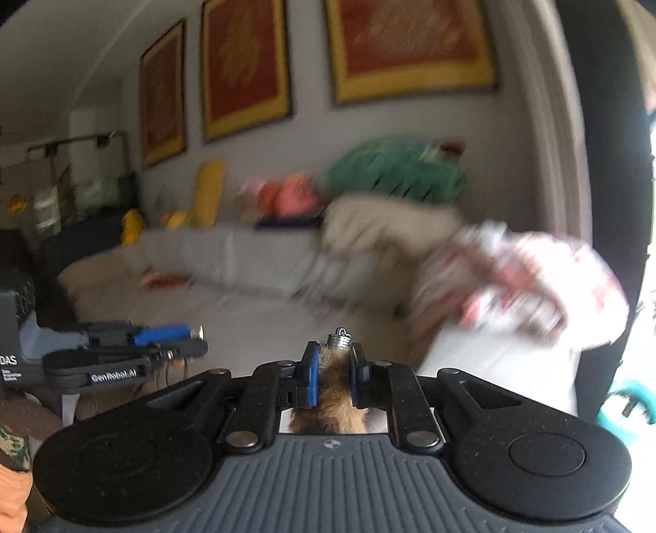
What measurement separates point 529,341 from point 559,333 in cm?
5.5

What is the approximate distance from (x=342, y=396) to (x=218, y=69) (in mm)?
1929

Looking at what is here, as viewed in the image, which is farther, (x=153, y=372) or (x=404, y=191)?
(x=404, y=191)

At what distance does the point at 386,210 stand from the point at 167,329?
79.8cm

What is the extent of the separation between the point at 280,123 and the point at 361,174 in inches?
25.28

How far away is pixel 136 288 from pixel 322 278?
117.5 cm

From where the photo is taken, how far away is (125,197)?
82.65 inches

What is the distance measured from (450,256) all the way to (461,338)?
0.220 metres

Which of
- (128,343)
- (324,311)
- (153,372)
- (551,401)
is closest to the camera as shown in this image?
(153,372)

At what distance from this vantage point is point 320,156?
1.276 m

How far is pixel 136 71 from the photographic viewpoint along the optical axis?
5.994 feet

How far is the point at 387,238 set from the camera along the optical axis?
0.943 meters

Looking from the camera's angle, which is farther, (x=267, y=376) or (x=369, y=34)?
(x=369, y=34)

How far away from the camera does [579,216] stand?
0.551 m

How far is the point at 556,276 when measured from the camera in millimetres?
433

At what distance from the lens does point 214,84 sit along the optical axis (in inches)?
56.94

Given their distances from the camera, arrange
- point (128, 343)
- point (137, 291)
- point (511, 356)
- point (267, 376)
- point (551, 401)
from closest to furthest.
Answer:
point (267, 376) → point (128, 343) → point (551, 401) → point (511, 356) → point (137, 291)

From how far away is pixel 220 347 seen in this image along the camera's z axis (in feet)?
2.978

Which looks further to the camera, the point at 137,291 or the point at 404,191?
the point at 137,291

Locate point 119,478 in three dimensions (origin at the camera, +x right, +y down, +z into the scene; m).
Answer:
(-0.039, 0.036, 0.036)

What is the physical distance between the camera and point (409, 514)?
3.7cm

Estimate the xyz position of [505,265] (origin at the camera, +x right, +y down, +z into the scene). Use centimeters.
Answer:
(31.9, -2.4, 50.1)

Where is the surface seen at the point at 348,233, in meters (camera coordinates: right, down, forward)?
(0.051, -0.146, 1.005)
